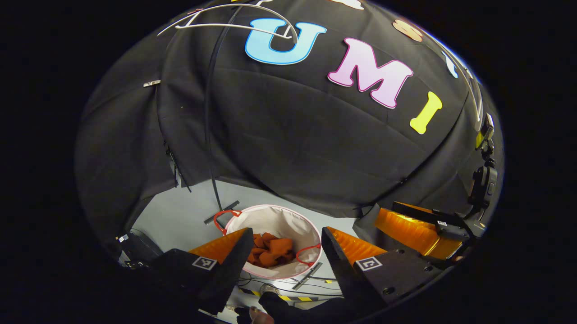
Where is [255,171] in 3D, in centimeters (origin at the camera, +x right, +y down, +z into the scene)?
(-20.8, 4.8, 90.5)

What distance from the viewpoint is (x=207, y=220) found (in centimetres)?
77.4

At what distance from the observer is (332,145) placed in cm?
65.7

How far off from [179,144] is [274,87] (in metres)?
0.718

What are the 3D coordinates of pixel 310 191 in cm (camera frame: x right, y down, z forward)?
(14.7, 20.0, 93.7)

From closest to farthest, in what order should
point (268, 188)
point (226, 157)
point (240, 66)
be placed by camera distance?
point (240, 66)
point (226, 157)
point (268, 188)

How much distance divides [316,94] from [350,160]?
0.407 metres

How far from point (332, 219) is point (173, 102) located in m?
1.375

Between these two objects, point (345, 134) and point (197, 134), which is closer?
point (345, 134)

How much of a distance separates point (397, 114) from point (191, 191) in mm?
1411

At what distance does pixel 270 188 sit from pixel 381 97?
0.914 meters

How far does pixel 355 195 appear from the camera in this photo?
87.6 centimetres

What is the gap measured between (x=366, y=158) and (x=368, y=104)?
31.3 cm

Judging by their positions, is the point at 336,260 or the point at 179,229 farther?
the point at 179,229

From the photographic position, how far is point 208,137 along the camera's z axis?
447 millimetres

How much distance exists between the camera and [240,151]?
31.78 inches

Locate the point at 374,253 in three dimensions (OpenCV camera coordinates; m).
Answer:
(0.066, 0.078, 0.075)

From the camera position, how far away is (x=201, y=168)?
37.42 inches

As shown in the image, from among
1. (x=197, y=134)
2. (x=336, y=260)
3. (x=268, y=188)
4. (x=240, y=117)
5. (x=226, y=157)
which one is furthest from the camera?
(x=268, y=188)

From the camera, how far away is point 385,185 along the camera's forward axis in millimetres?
763

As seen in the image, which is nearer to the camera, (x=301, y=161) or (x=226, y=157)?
(x=301, y=161)

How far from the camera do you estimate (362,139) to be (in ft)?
1.966

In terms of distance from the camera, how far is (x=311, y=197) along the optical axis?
0.969 m
